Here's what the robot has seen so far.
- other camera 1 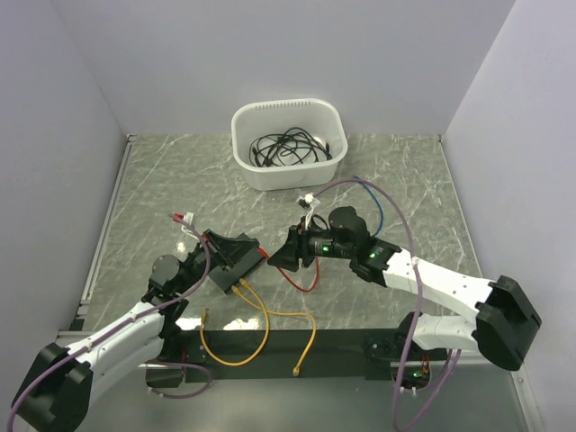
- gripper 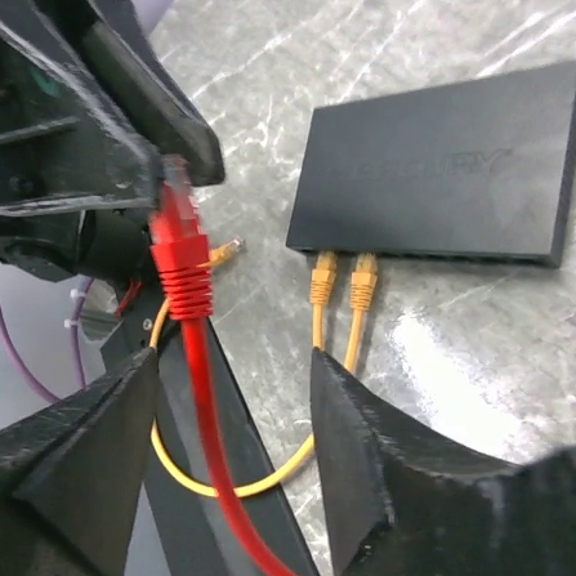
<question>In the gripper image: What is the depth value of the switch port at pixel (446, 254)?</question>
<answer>Somewhere near 27.0 centimetres.</answer>
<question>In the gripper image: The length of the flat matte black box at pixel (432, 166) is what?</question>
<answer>Roughly 15.9 centimetres.</answer>
